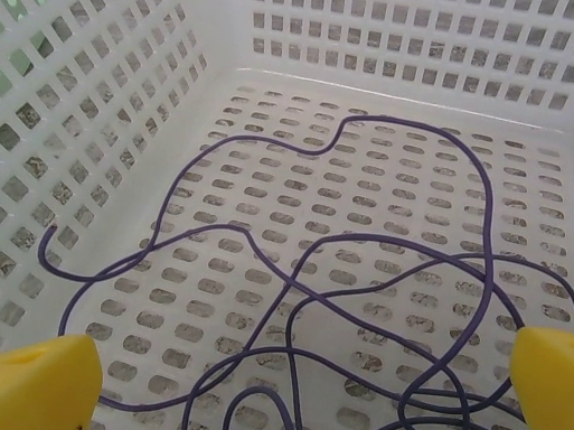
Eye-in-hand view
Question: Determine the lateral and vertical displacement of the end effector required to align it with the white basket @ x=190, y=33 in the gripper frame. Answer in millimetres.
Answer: left 54 and up 49

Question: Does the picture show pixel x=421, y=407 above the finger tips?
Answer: no

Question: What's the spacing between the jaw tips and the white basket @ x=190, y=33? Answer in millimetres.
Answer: 173

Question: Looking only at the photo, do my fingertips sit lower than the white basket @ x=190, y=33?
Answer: yes

